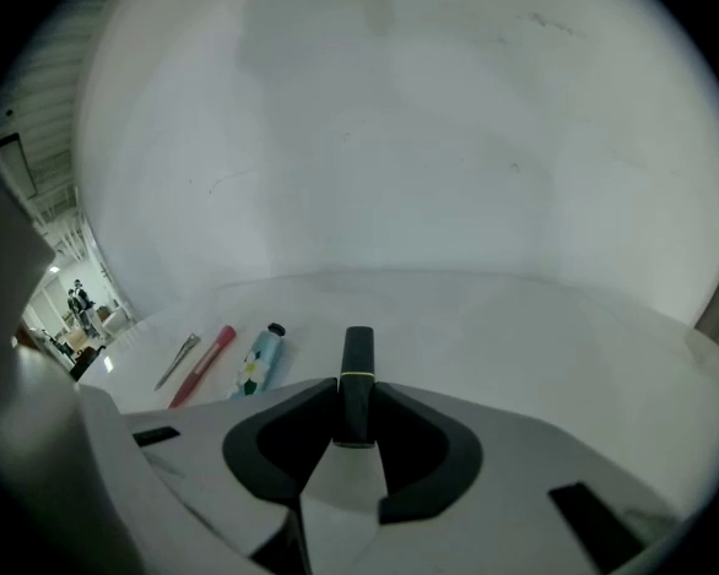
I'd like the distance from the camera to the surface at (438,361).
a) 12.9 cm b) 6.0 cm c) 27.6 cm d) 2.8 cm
a
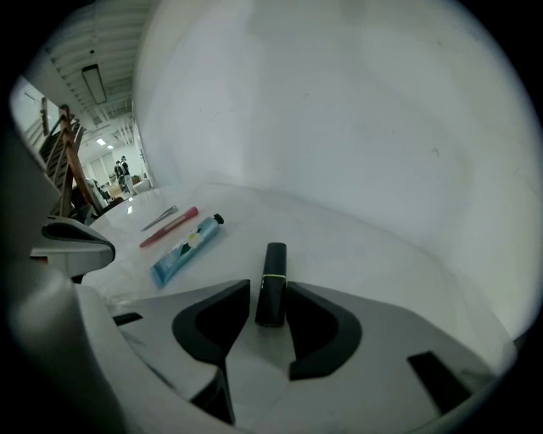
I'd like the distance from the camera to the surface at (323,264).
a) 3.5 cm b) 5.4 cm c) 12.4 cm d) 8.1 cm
c
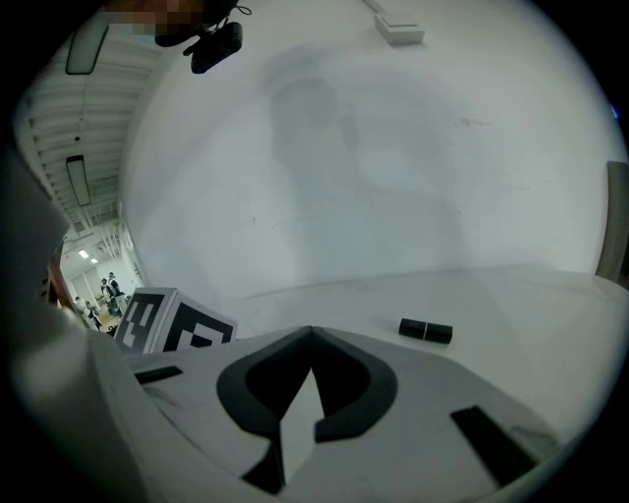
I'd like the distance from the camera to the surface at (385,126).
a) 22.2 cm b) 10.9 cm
a
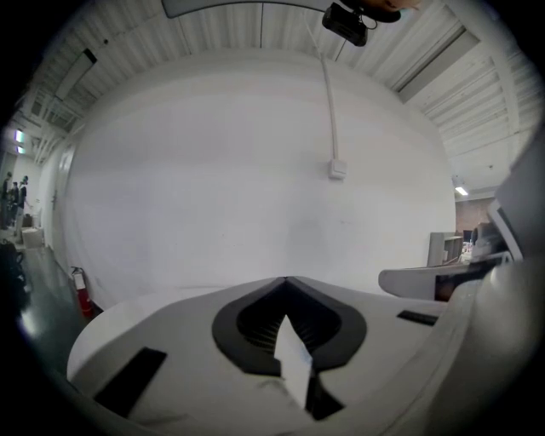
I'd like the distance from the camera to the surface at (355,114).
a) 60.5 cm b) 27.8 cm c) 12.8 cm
a
